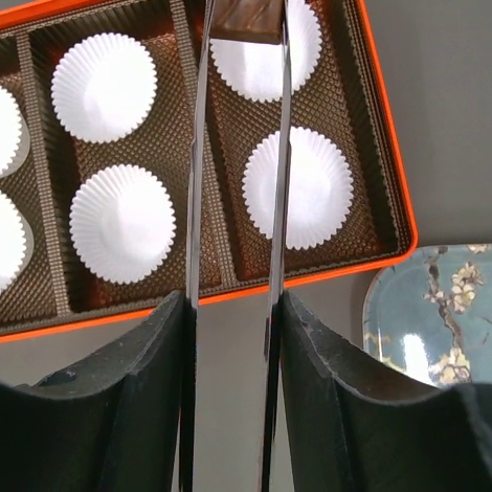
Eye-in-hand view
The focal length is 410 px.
**Question:** Is the strip of image to the left of the white paper cup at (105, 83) wider than the strip to its right?
**Answer:** no

**Question:** Because of the white paper cup, which side of the frame is the safe lane, right or left?
**Answer:** right

